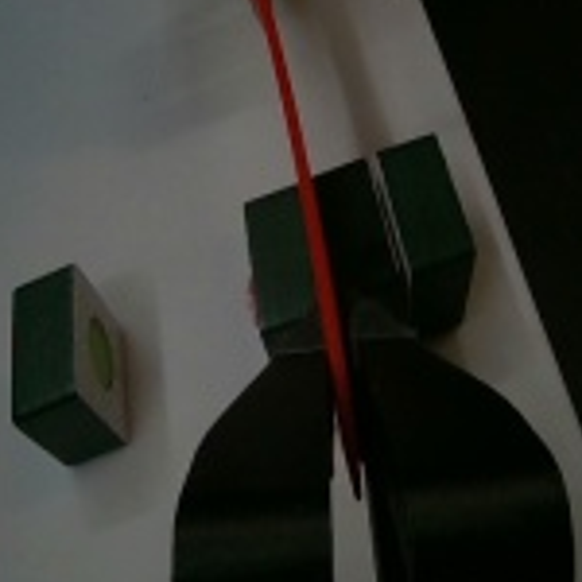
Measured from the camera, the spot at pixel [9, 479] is 19.8 cm away.
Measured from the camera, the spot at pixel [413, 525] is 7.5 cm away.
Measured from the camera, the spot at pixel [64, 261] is 22.8 cm away.
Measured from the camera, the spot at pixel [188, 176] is 23.0 cm away.
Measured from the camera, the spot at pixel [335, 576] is 16.2 cm away.
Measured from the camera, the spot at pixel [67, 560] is 18.3 cm away.
